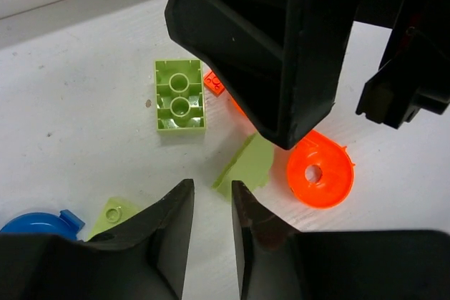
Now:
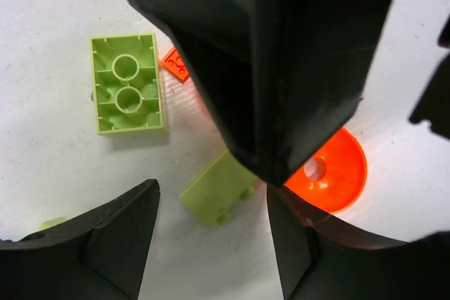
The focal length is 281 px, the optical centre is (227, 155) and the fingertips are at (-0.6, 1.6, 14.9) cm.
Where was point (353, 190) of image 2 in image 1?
[343, 188]
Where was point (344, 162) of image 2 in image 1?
[336, 167]
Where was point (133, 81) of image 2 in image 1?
[184, 93]
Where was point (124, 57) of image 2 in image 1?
[178, 75]
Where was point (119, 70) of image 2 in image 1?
[173, 84]
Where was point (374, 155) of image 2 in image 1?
[363, 160]
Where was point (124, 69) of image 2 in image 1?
[177, 84]
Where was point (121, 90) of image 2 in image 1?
[175, 99]
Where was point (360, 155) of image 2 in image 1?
[347, 162]
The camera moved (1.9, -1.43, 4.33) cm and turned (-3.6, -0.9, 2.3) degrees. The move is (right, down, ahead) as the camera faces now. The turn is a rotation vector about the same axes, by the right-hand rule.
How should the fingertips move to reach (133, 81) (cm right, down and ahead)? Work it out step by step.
Match in image 1: (184, 93)
Lens distortion: small
Without the rotation = (184, 93) rotated by (3.6, 0.9, -2.3) degrees = (185, 76)
Parallax in x = 185 - 133 = 52 px
Pixels from centre = 185 - 227 = -42 px
Depth = (focal length · move right - pixels from centre · move ahead) / parallax = (281 · 1.9 - (-42) · 4.33) / 52 = (533.9 - (-181.86)) / 52 = 715.76 / 52 = 13.8 cm
Right of the camera = (x - centre x) · depth / focal length = (133 - 227) · 13.8 / 281 = -4.6 cm
Down from the camera = (y - centre y) · depth / focal length = (81 - 155) · 13.8 / 281 = -3.6 cm
From the fingertips = (right, down, depth) - fingertips = (-4.6, -3.6, 13.8) - (-0.6, 1.6, 14.9) = (-4.0, -5.2, -1.1) cm
If I closed now, would that point be between the fingertips? no
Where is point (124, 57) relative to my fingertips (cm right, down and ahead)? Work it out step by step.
Match in image 1: (178, 75)
Lens distortion: small
Without the rotation = (178, 75) rotated by (3.6, 0.9, -2.3) degrees = (178, 58)
Parallax in x = 178 - 124 = 54 px
Pixels from centre = 178 - 227 = -49 px
Depth = (focal length · move right - pixels from centre · move ahead) / parallax = (281 · 1.9 - (-49) · 4.33) / 54 = (533.9 - (-212.17)) / 54 = 746.07 / 54 = 13.8 cm
Right of the camera = (x - centre x) · depth / focal length = (124 - 227) · 13.8 / 281 = -5.1 cm
Down from the camera = (y - centre y) · depth / focal length = (57 - 155) · 13.8 / 281 = -4.8 cm
From the fingertips = (right, down, depth) - fingertips = (-5.1, -4.8, 13.8) - (-0.6, 1.6, 14.9) = (-4.5, -6.4, -1.1) cm
If I closed now, would that point be between the fingertips? no
